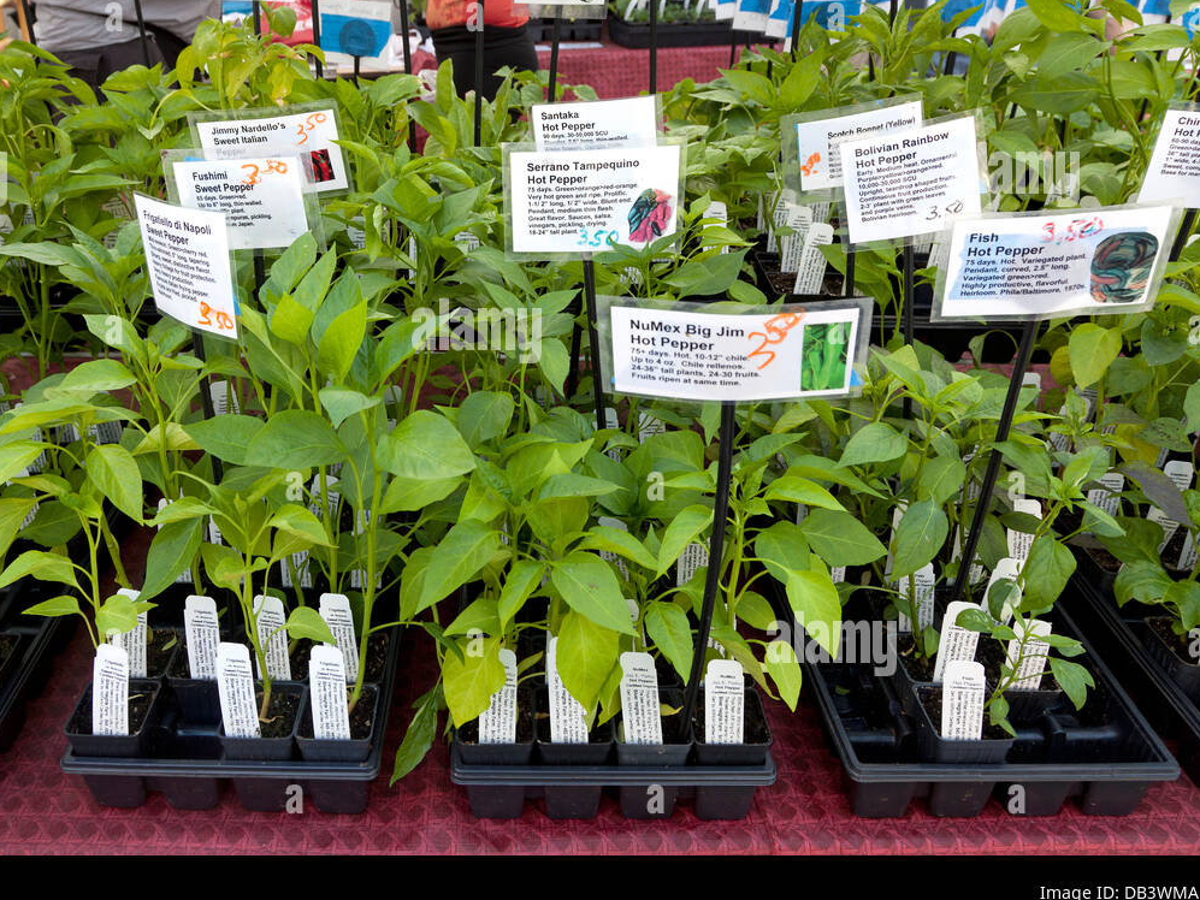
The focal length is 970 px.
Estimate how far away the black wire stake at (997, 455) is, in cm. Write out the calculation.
Opposite edges: (1033, 320), (955, 599)
Actual size ≈ 31.8 cm
Size in pixels = √((1033 - 955)² + (599 - 320)²) = 290 px
Depth = focal length × actual size / size in pixels = 970 × 31.8 / 290 = 106.4 cm
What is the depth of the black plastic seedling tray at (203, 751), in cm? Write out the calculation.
Opposite edges: (62, 768), (393, 692)
Actual size ≈ 38.9 cm
Size in pixels = √((393 - 62)² + (768 - 692)²) = 340 px
Depth = focal length × actual size / size in pixels = 970 × 38.9 / 340 = 111.0 cm
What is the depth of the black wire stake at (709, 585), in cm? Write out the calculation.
Opposite edges: (732, 401), (689, 726)
Actual size ≈ 31.8 cm
Size in pixels = √((732 - 689)² + (726 - 401)²) = 328 px
Depth = focal length × actual size / size in pixels = 970 × 31.8 / 328 = 94.0 cm
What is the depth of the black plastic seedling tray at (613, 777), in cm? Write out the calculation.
Opposite edges: (453, 783), (768, 730)
Actual size ≈ 35.6 cm
Size in pixels = √((768 - 453)² + (783 - 730)²) = 319 px
Depth = focal length × actual size / size in pixels = 970 × 35.6 / 319 = 108.3 cm
